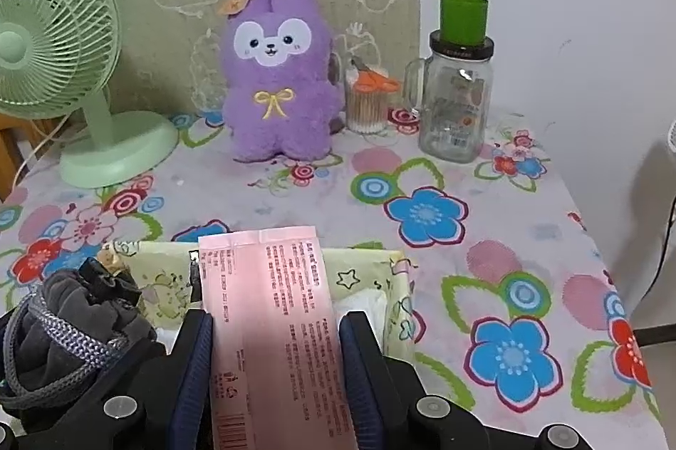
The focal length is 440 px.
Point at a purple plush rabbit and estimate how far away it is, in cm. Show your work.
Pixel: (281, 103)
Edge pixels: (225, 73), (327, 69)
Apparent size = sqrt((327 - 225)^2 + (73 - 69)^2) = 102 px
Physical size: about 11.8 cm
Depth = focal length * physical size / apparent size = 440 * 11.8 / 102 = 50.9 cm
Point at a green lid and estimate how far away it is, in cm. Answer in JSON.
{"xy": [463, 13], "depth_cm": 37.6}
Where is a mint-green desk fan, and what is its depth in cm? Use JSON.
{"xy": [28, 13], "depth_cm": 33.4}
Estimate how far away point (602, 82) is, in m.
0.504
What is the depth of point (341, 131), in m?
0.545
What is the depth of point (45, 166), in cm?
56.9
